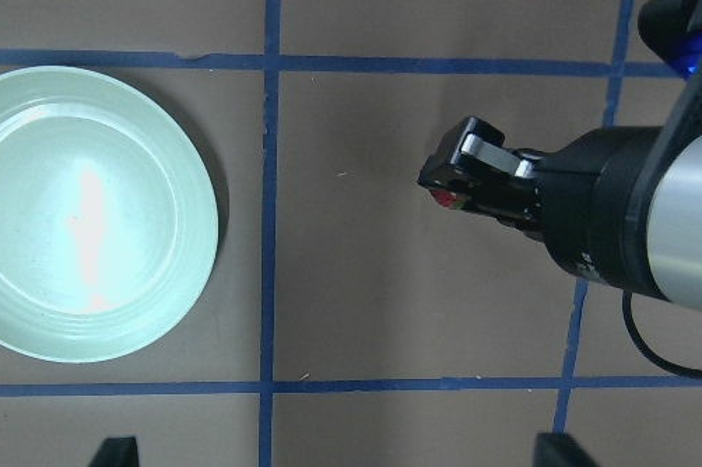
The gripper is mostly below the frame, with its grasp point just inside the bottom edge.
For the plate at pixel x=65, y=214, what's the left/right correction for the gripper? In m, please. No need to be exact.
Probably 0.17 metres left.
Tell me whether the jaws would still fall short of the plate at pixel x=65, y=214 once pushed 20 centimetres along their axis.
Yes
